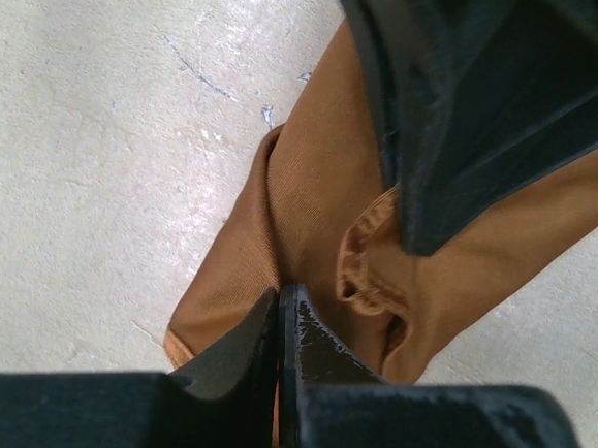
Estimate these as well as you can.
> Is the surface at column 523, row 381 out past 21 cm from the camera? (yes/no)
No.
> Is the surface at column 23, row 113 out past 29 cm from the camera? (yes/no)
No.
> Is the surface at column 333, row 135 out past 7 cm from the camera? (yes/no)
Yes.
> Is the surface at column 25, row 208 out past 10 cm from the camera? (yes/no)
Yes.
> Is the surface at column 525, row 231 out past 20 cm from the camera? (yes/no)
No.
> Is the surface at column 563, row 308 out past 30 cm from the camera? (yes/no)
No.
